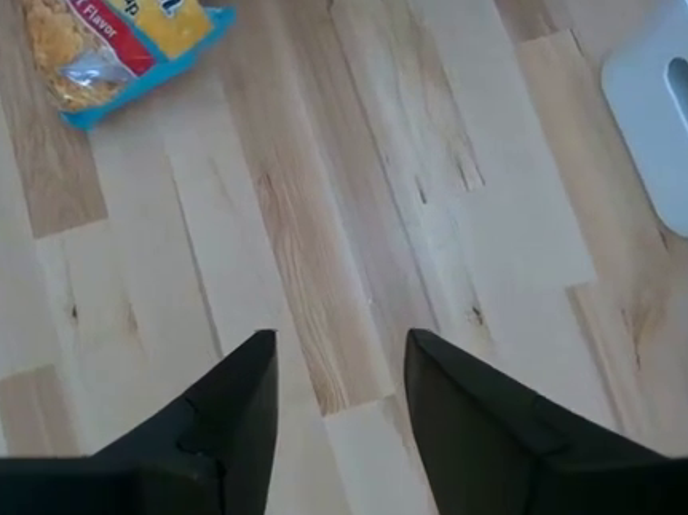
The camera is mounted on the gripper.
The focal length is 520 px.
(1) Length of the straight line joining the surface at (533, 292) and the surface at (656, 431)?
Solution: ~0.101 m.
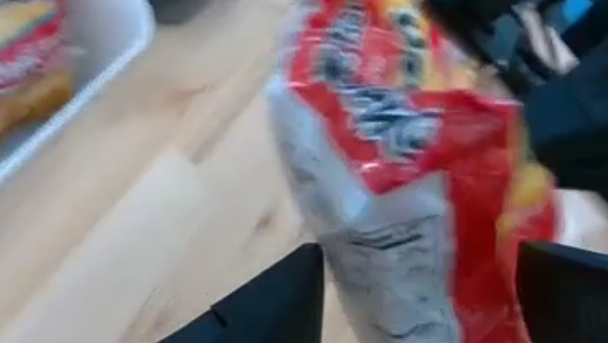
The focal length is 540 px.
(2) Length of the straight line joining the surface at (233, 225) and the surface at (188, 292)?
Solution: ~0.049 m.
